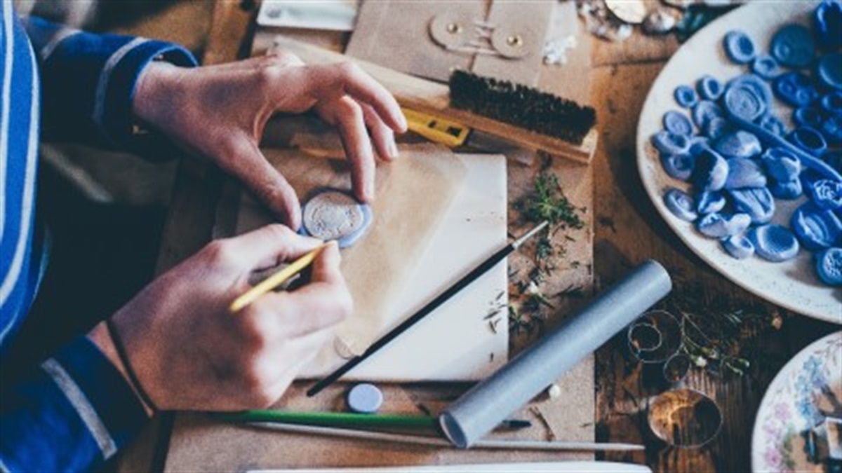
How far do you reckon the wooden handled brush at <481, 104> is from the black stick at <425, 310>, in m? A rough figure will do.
0.15 m
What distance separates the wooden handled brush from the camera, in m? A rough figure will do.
0.88 m
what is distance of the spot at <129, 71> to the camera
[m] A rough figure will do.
0.87 m
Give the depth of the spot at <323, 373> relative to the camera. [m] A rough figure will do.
0.81 m
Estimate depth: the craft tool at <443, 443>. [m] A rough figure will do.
0.79 m
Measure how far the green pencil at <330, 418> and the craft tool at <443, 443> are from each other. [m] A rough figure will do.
0.07 m
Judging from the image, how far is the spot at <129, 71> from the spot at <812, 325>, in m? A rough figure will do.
0.45 m
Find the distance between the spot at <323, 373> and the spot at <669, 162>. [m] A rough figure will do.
0.25 m
